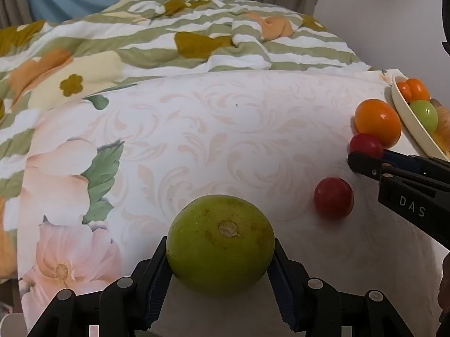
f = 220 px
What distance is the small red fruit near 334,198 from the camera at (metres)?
The depth is 0.131 metres.
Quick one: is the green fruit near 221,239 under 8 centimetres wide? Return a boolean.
true
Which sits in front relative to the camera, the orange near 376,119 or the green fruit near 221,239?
The closer one is the green fruit.
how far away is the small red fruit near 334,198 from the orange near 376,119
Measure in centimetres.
Roughly 10.8 centimetres.
